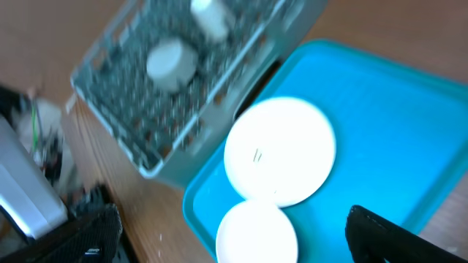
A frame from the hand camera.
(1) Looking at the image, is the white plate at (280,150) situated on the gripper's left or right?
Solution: right
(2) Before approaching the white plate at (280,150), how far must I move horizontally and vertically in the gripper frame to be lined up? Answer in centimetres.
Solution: right by 7.8 and down by 12.1
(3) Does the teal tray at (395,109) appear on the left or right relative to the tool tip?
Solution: right
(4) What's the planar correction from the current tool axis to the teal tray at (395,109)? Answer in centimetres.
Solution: right by 23.7 and down by 4.3
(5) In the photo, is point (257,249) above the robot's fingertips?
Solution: no
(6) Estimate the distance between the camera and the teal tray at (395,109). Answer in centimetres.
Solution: 34.3
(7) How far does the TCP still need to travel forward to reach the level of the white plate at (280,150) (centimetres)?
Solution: 27.1
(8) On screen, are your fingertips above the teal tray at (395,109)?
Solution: no
